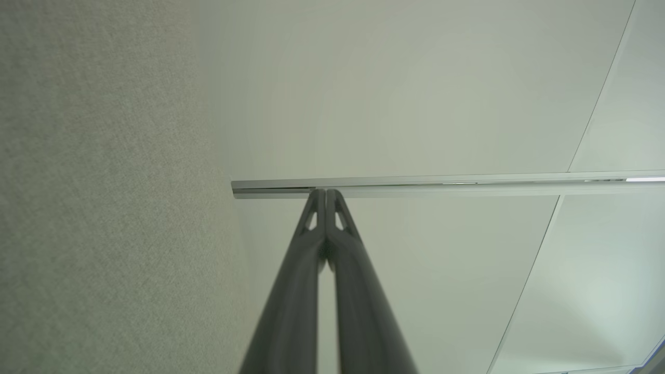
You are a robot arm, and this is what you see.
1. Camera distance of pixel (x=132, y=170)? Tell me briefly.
Somewhere near 19.6 centimeters.
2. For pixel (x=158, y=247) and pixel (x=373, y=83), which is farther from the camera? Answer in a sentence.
The farther one is pixel (x=373, y=83).
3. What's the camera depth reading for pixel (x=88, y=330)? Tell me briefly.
Approximately 15.3 centimeters.
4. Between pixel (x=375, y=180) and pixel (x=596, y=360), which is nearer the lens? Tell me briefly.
Looks like pixel (x=375, y=180).
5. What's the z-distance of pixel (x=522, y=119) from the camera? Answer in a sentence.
I'd estimate 66.2 centimeters.
